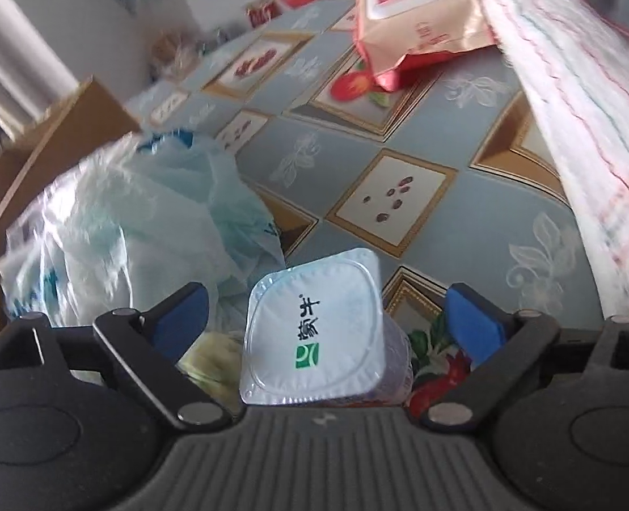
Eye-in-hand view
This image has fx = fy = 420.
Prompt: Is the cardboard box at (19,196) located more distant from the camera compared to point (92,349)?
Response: Yes

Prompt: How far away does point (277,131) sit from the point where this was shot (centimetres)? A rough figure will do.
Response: 37cm

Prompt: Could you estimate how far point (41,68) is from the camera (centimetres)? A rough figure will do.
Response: 134cm

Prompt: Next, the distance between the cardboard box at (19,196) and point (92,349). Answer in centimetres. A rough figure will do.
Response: 35cm

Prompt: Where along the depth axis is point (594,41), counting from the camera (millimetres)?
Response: 170mm

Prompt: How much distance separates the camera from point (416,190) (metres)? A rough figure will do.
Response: 0.25m

